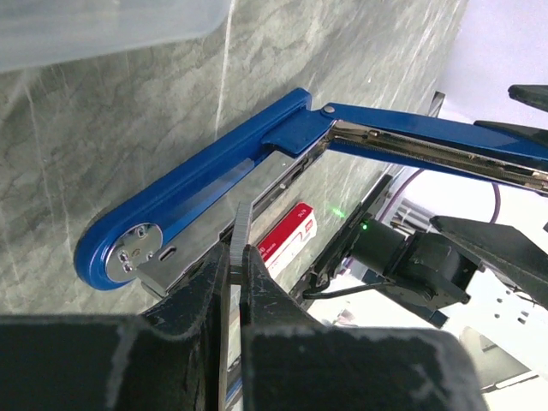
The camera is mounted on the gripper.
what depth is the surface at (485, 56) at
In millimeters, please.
532 mm
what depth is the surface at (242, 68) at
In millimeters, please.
166 mm
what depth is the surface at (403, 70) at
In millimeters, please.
371 mm
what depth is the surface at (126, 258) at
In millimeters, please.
146 mm
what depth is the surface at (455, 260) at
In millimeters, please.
442 mm
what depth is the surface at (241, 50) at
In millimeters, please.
159 mm
